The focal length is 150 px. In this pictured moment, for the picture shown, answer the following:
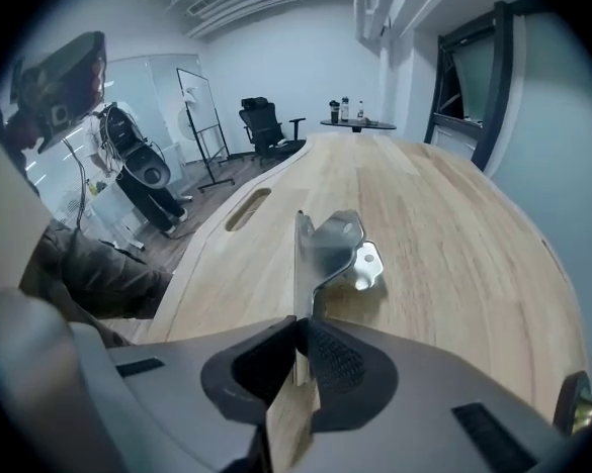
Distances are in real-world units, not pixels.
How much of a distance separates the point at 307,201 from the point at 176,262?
149.9cm

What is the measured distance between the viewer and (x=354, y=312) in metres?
0.11

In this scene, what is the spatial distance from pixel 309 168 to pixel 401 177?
203 millimetres

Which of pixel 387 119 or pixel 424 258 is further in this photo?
pixel 387 119

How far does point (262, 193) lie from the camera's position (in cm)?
28.8

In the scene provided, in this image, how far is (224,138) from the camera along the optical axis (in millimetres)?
2594

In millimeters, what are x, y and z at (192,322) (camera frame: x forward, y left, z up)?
(120, 100, -82)

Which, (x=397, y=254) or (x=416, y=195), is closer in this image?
(x=397, y=254)

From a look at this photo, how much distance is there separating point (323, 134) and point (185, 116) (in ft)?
9.67

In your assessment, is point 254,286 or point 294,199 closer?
point 254,286

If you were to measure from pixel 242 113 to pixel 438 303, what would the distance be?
2420 mm

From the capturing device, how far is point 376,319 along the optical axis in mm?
106

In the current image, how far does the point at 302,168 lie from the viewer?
1.106 ft

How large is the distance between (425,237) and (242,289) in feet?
0.73

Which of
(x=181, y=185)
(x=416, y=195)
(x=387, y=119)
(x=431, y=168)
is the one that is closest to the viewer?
(x=416, y=195)

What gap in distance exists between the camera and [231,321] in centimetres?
12.0

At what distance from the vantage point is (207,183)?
7.647 ft

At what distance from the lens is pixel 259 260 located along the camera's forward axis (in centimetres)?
16.5

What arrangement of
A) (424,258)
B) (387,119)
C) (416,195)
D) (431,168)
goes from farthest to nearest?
(387,119), (431,168), (416,195), (424,258)

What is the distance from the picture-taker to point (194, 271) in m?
0.16

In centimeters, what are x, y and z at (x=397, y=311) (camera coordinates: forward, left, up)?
(10.7, -8.6, -6.4)

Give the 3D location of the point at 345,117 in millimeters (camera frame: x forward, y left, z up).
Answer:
(1322, -503, 1243)

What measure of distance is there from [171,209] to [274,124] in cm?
173.2
